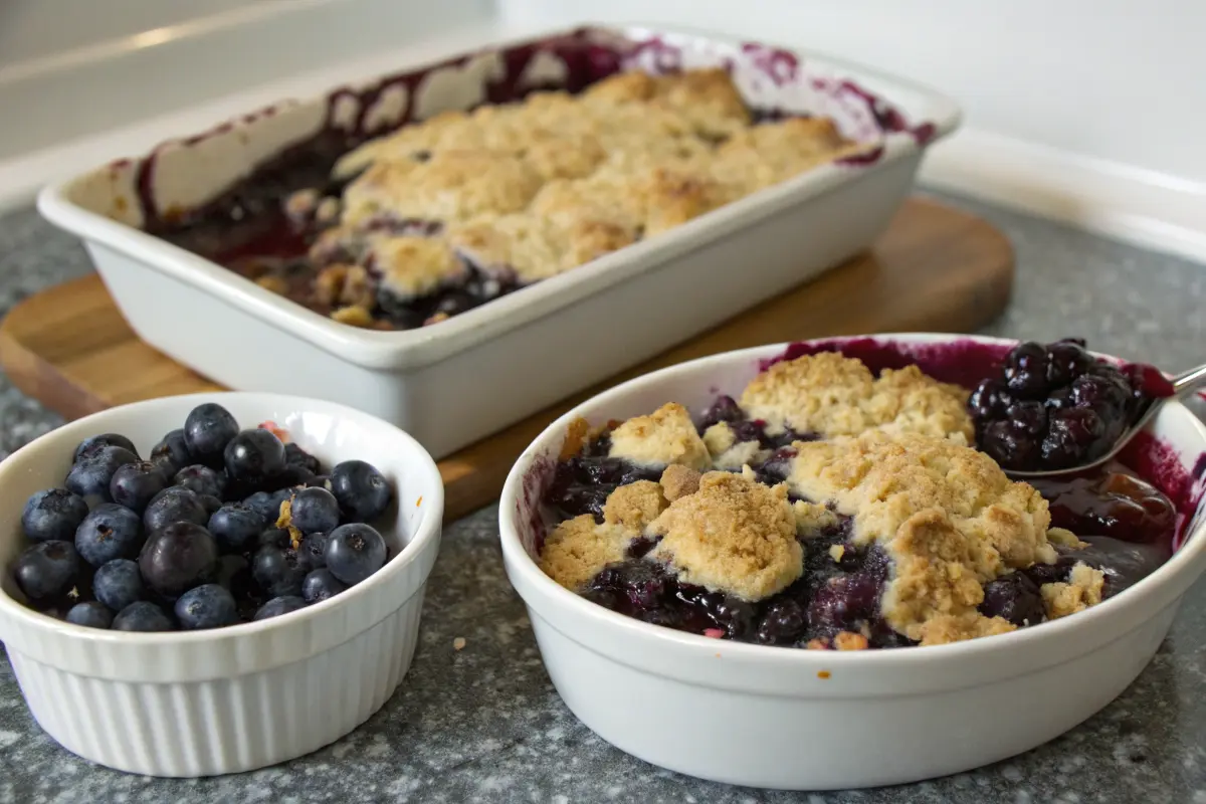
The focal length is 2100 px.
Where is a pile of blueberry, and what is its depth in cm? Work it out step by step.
Position in the image: (199, 531)
Opposite edges: (18, 556), (387, 506)
Span in pixels = √((387 - 18)² + (556 - 506)²) = 372 px
Actual span ≈ 8.5 cm
Distance = focal length × actual span / span in pixels = 2100 × 8.5 / 372 = 48.0 cm
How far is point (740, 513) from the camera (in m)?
0.48
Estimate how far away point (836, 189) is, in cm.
64.4
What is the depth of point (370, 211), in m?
0.67
